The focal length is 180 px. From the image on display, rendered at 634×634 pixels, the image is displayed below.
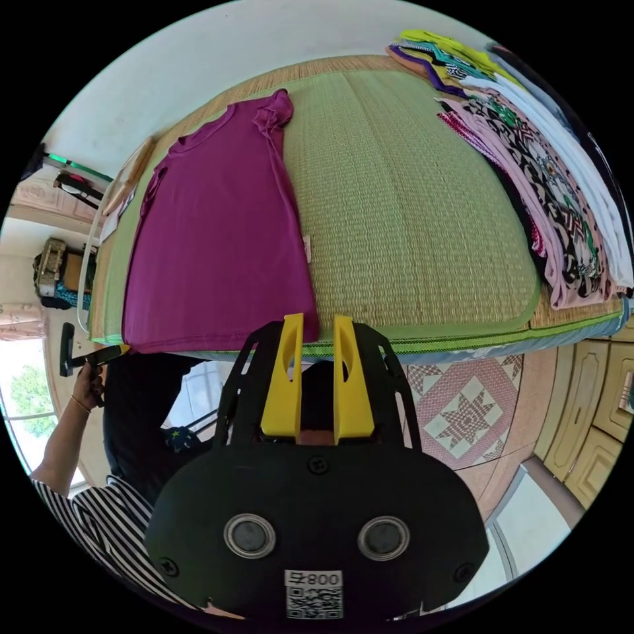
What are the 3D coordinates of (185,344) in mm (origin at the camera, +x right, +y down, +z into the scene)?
(-196, 34, 229)

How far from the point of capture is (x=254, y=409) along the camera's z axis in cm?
6.4

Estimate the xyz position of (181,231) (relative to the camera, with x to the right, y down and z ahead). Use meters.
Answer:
(-0.248, -0.162, 0.257)

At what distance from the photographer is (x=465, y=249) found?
0.154 metres

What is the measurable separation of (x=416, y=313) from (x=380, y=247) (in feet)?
0.246

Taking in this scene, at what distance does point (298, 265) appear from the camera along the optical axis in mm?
193

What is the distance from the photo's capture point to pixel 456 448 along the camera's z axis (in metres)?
0.569

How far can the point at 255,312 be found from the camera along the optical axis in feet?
0.666

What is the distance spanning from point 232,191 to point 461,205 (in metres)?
0.321

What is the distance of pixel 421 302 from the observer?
0.162 m

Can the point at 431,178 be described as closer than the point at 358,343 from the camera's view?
No

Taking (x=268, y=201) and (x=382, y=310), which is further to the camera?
(x=268, y=201)

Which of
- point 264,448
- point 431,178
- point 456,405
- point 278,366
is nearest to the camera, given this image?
point 264,448

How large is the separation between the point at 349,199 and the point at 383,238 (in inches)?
2.54

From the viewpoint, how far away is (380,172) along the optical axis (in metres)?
0.177

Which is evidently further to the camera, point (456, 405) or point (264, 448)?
point (456, 405)

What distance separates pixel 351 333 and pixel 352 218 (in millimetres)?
149

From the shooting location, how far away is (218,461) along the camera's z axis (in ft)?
0.138

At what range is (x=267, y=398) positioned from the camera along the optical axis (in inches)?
2.69

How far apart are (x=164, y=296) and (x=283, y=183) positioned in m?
0.270

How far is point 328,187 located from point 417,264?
0.464 feet

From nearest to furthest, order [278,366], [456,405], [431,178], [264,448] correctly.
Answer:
1. [264,448]
2. [278,366]
3. [431,178]
4. [456,405]

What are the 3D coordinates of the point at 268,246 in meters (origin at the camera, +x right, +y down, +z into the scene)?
(-0.060, -0.089, 0.205)
